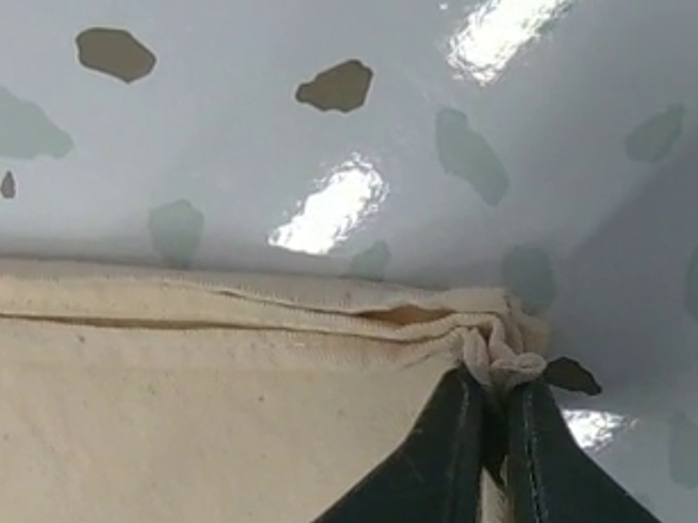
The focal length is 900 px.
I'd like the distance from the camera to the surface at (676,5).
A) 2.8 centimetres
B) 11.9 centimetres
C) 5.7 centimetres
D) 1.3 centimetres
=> B
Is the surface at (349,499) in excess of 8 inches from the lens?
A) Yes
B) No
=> B
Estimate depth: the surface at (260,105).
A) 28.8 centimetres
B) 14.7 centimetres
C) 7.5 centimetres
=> B
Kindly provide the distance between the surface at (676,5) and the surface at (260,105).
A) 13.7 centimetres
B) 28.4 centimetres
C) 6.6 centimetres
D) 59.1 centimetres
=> C
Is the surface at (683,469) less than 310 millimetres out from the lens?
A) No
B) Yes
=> B
